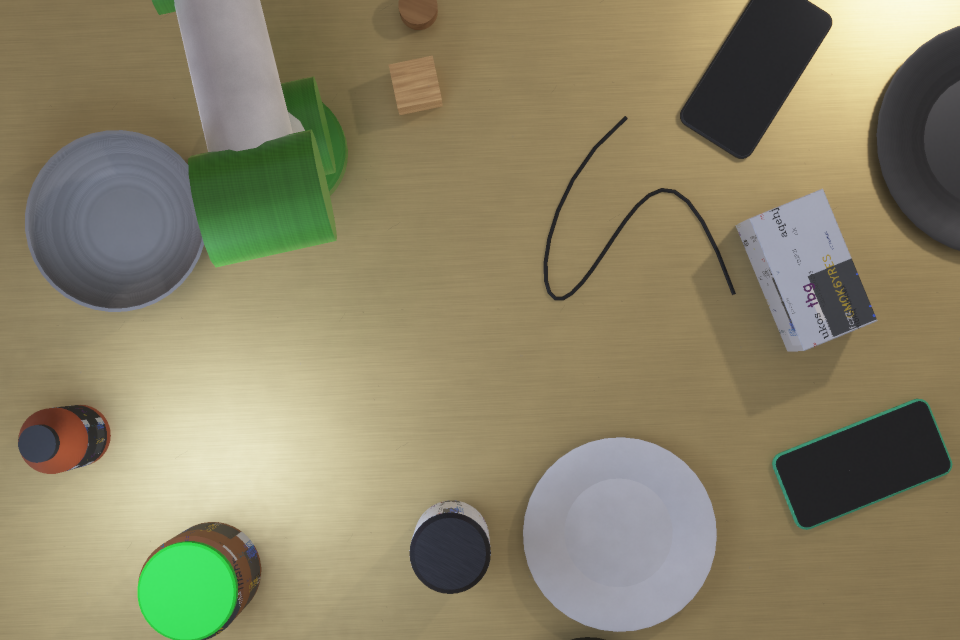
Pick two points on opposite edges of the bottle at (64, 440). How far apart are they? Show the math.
Physical size ≈ 5.2 cm
Opposite edges: (56, 407), (71, 469)
Apparent size = √((71 - 56)² + (469 - 407)²) = 64 px
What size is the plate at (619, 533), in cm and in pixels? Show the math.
Physical size ≈ 16.9 cm
Opposite edges: (551, 602), (688, 466)
Apparent size = √((688 - 551)² + (602 - 466)²) = 193 px
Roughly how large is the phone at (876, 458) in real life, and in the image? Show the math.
Physical size ≈ 14.7 cm
Opposite edges: (784, 495), (939, 433)
Apparent size = √((939 - 784)² + (495 - 433)²) = 167 px
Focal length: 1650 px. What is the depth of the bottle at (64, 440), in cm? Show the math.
Depth = focal length × physical size / apparent size = 1650 × 5.2 / 64 = 134.1 cm
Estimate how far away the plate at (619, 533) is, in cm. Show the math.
Depth = focal length × physical size / apparent size = 1650 × 16.9 / 193 = 144.5 cm
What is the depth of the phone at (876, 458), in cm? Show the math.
Depth = focal length × physical size / apparent size = 1650 × 14.7 / 167 = 145.2 cm
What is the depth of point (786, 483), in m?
1.452
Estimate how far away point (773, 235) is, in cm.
139.1
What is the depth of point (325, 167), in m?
1.326
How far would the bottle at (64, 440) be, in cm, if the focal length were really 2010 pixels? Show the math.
Depth = focal length × physical size / apparent size = 2010 × 5.2 / 64 = 163.3 cm
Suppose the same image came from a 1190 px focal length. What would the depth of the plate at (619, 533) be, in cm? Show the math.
Depth = focal length × physical size / apparent size = 1190 × 16.9 / 193 = 104.2 cm
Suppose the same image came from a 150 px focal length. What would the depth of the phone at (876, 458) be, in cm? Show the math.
Depth = focal length × physical size / apparent size = 150 × 14.7 / 167 = 13.2 cm
